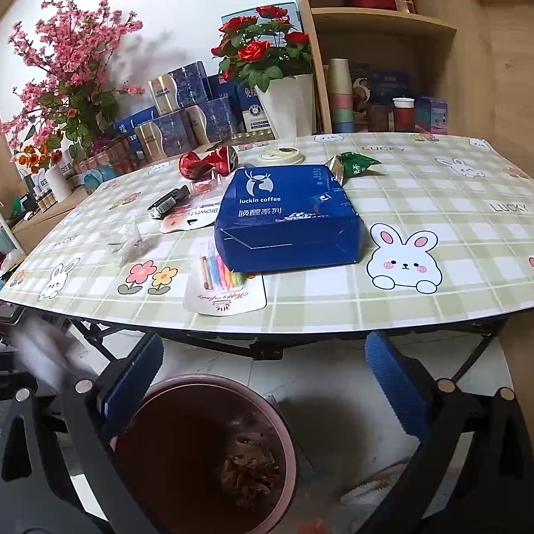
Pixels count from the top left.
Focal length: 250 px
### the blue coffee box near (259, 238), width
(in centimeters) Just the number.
14.5

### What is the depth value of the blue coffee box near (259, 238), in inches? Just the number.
8.0

